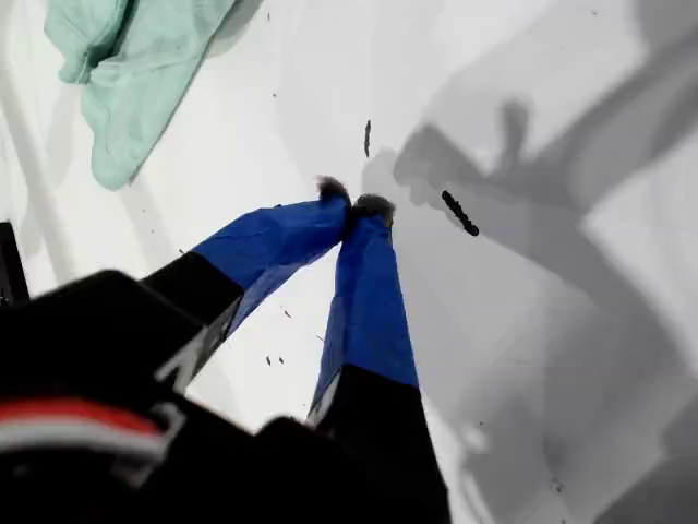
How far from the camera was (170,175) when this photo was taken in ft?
0.853

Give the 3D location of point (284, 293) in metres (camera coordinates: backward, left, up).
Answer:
(-0.228, 0.026, -0.013)

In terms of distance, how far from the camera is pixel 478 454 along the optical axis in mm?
179

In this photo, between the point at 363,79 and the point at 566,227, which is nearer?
the point at 566,227

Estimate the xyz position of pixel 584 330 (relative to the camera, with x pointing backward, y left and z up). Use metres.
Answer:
(-0.145, -0.064, -0.018)

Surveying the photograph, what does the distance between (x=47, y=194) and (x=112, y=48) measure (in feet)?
0.476

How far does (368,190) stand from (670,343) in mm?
98

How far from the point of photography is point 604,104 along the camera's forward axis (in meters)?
0.129

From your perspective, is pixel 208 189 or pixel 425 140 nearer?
pixel 425 140

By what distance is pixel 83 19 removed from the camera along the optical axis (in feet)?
0.853

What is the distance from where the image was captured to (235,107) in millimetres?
219

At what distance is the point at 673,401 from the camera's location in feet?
0.440

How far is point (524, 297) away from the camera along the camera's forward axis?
0.155 m

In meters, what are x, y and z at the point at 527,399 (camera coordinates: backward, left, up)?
(-0.161, -0.055, -0.041)

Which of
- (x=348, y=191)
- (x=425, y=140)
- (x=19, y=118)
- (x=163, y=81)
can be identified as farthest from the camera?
(x=19, y=118)

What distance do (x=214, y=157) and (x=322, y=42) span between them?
0.078 metres

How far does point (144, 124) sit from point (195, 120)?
0.033 m

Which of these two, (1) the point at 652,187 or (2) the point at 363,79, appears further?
(2) the point at 363,79

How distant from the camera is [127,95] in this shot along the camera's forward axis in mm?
255

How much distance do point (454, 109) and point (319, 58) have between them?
5.6 centimetres

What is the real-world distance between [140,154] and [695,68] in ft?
0.763

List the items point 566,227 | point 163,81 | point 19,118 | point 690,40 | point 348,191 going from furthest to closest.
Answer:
1. point 19,118
2. point 163,81
3. point 348,191
4. point 566,227
5. point 690,40

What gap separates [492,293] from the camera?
161 mm
